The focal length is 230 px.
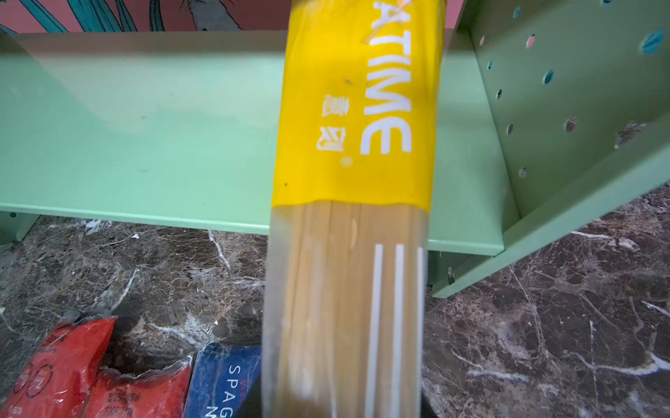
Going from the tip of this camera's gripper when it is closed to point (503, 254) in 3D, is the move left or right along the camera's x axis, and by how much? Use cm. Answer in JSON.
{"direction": "right", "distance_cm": 8.9}

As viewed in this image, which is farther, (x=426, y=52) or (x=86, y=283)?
(x=86, y=283)

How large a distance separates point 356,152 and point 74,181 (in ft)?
0.647

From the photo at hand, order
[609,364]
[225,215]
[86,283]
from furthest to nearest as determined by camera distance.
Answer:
[86,283], [609,364], [225,215]

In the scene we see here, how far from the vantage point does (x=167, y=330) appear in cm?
23.1

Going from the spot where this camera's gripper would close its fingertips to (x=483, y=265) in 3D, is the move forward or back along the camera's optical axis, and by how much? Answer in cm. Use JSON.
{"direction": "forward", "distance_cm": 4.1}

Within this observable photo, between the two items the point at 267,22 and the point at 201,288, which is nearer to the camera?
the point at 201,288

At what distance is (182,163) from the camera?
15.9 centimetres

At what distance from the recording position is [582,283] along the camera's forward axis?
227 millimetres

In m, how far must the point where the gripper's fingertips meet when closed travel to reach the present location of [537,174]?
0.124

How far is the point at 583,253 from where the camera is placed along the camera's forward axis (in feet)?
0.784

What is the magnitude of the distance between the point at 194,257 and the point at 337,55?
253 millimetres

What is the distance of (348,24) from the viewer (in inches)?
3.96

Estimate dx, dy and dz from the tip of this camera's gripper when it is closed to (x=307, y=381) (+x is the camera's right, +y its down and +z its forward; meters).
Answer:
(-0.006, -0.009, -0.032)

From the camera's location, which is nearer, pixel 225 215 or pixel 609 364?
pixel 225 215

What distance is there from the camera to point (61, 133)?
0.180 metres

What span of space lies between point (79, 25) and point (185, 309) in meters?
0.474

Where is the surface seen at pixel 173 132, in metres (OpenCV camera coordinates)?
(-0.116, -0.057, 0.172)

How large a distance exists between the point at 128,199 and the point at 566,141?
0.765 feet

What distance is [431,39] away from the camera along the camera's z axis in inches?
3.79

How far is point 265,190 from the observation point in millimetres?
144

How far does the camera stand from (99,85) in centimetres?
20.4

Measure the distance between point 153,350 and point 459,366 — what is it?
28.0 cm

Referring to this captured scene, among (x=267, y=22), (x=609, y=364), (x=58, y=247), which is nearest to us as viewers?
(x=609, y=364)

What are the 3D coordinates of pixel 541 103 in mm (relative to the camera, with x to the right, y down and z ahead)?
(101, -51, 114)

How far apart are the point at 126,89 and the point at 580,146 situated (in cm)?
30.1

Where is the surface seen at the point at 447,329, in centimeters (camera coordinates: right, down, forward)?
(10.6, 9.8, 21.6)
